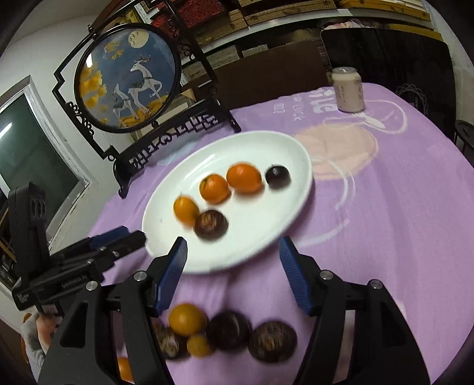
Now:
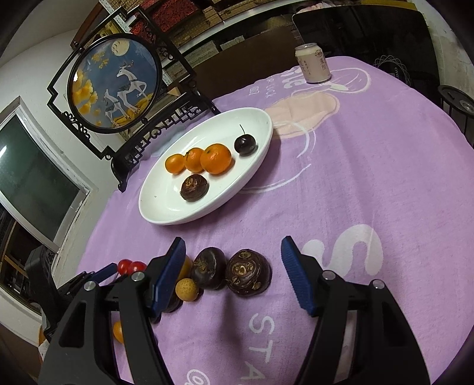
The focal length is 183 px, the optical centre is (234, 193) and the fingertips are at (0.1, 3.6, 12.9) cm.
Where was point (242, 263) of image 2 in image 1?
[271, 337]
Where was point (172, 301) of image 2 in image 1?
[181, 351]
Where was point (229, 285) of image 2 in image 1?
[251, 350]
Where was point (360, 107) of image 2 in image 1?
[400, 155]
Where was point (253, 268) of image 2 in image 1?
[282, 343]
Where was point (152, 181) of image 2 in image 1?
[158, 200]
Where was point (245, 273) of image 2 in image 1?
[274, 348]
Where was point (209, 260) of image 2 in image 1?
[231, 325]
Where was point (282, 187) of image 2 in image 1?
[316, 245]
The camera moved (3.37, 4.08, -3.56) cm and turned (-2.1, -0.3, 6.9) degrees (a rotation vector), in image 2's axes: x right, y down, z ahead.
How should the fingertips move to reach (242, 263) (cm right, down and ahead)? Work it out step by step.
Match in image 1: (271, 337)
Lens distortion: too large to triangulate
Estimated depth ≈ 14.3 cm
Right of the camera ≈ 0.7 cm
Down from the camera ≈ 5.8 cm
Offset = (right, down, depth) - fingertips = (0.7, 5.8, 14.3) - (0.1, 3.6, 12.9) = (0.6, 2.2, 1.4) cm
Would the fingertips close on that exact spot? no
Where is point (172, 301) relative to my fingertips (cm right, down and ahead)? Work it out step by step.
Match in image 1: (181, 351)
Lens distortion: too large to triangulate
Estimated depth ≈ 15.8 cm
Right of the camera ≈ -6.5 cm
Down from the camera ≈ 11.2 cm
Offset = (right, down, depth) - fingertips = (-6.5, 11.2, 15.8) - (0.1, 3.6, 12.9) = (-6.6, 7.6, 2.9) cm
Would the fingertips close on that exact spot? no
